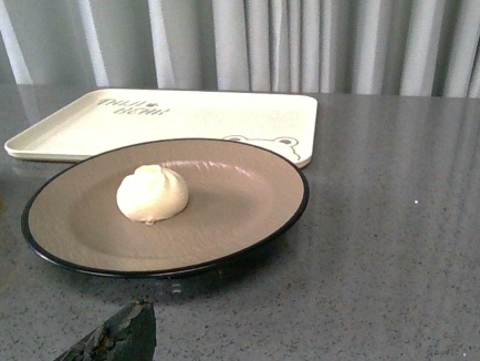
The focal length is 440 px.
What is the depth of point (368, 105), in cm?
73.3
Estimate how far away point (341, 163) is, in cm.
53.4
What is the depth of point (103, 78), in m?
0.811
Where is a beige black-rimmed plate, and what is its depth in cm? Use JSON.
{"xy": [249, 194], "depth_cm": 40.4}
